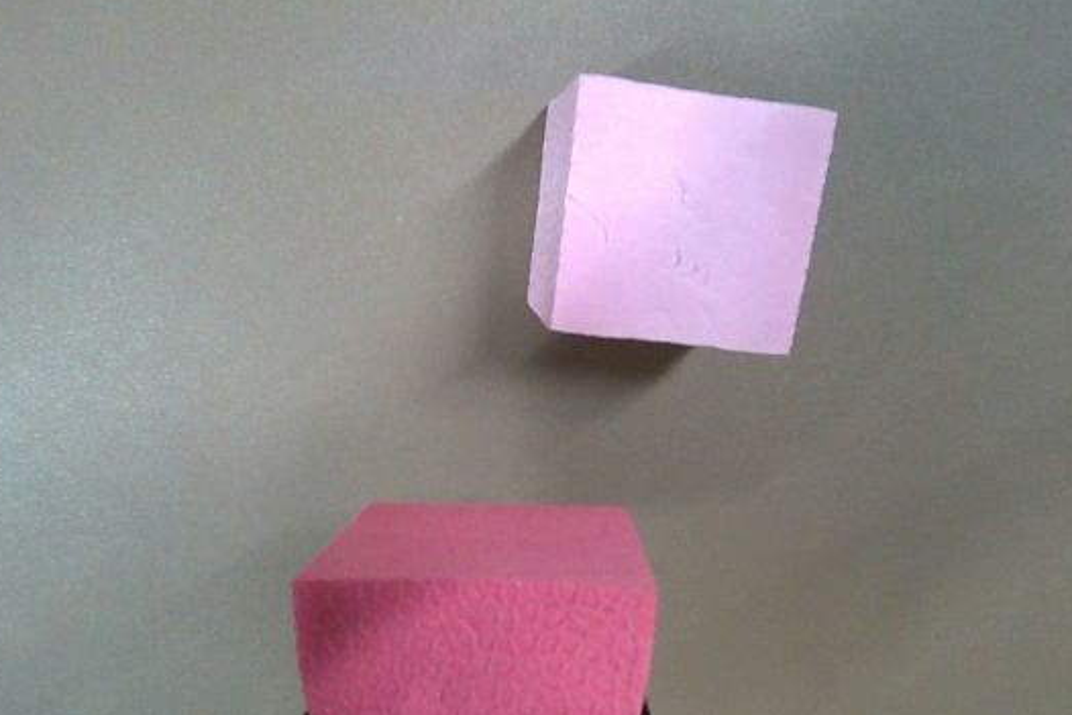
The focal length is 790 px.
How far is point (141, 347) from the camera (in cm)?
24.2
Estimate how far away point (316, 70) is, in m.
0.225
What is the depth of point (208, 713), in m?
0.282
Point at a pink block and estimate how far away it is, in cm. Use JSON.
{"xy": [679, 194], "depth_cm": 18.9}
